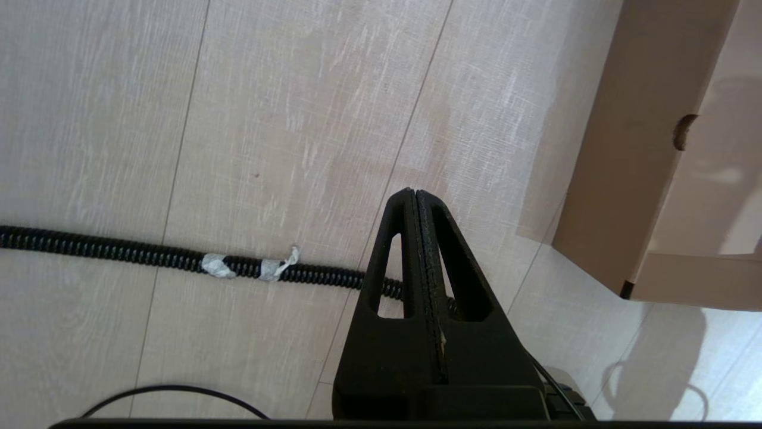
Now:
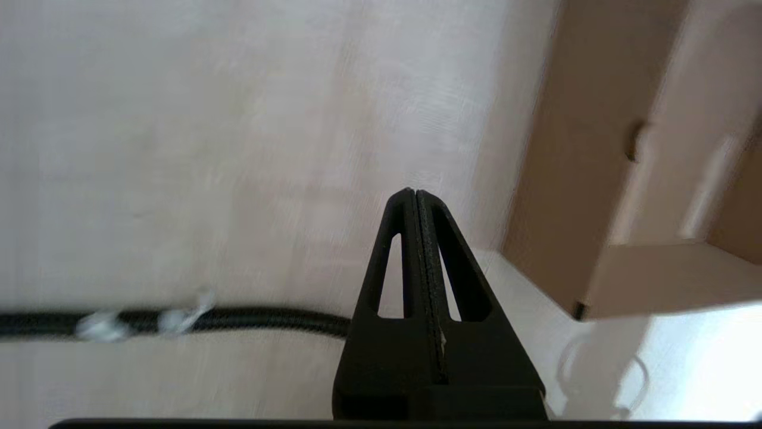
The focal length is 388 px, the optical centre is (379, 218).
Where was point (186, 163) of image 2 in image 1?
[296, 137]
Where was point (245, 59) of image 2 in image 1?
[352, 57]
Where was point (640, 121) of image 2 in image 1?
[689, 116]
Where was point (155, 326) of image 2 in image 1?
[252, 272]
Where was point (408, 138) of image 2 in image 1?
[476, 131]
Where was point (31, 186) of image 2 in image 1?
[186, 145]
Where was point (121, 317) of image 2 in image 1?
[226, 261]
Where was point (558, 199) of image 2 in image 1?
[609, 191]
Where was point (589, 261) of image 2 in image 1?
[636, 243]
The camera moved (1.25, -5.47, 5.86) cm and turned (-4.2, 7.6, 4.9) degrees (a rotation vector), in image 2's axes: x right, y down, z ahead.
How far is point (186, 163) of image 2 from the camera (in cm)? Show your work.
Match in image 1: (296, 137)
Lens distortion: small
With the camera's turn undone = (296, 137) rotated by (4.2, -7.6, -4.9) degrees = (230, 113)
Disparity in y = 113 − 163 = -50 px
Pixels from centre = 113 − 218 = -105 px
Depth = (focal length × move down − pixels from centre × move ahead) / disparity = (388 × (-5.47) − (-105) × 5.86) / (-50) = (-2122.36 − (-615.3)) / (-50) = -1507.06 / (-50) = 30.1 cm
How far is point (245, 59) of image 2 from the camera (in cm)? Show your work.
Match in image 1: (352, 57)
Lens distortion: small
With the camera's turn undone = (352, 57) rotated by (4.2, -7.6, -4.9) degrees = (282, 24)
Disparity in x = 282 − 245 = 37 px
Pixels from centre = 282 − 379 = -97 px
Depth = (focal length × move right − pixels from centre × move ahead) / disparity = (388 × 1.25 − (-97) × 5.86) / 37 = (485 − (-568.42)) / 37 = 1053.42 / 37 = 28.5 cm
